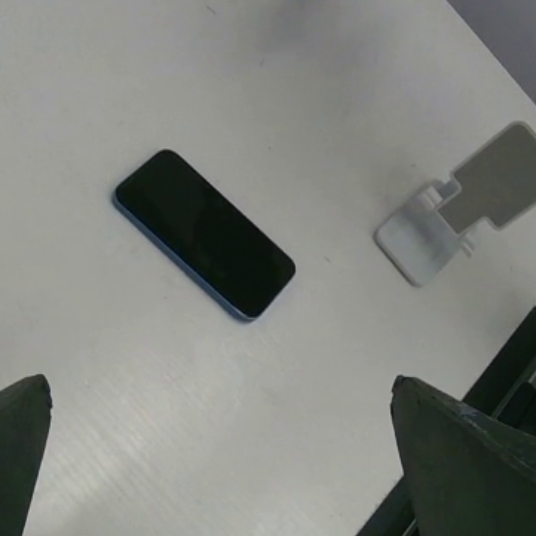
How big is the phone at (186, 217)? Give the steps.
Actual size ≈ 14.4 cm
Edges: (136, 171), (274, 298)
Apparent size = √((274 − 136)² + (298 − 171)²) = 188 px
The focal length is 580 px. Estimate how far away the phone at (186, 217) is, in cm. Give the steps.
Distance from the camera = focal length × actual size ÷ apparent size = 580 × 14.4 ÷ 188 = 44.4 cm
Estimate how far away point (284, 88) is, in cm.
53.5
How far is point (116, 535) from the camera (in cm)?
37.2
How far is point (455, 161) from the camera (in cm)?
58.8
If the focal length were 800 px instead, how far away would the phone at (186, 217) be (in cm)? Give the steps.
Distance from the camera = focal length × actual size ÷ apparent size = 800 × 14.4 ÷ 188 = 61.3 cm
